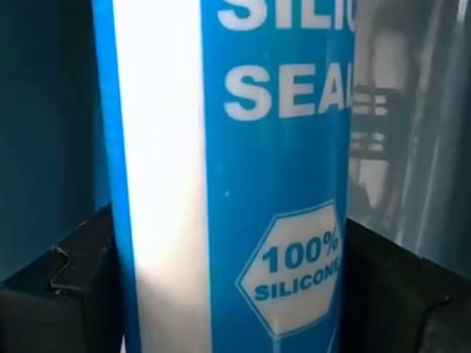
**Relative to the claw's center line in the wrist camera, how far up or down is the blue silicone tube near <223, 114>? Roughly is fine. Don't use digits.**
up forty millimetres

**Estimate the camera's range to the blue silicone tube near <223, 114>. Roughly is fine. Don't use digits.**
sixty-one millimetres

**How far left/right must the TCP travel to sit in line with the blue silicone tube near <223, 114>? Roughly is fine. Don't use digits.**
left seven millimetres

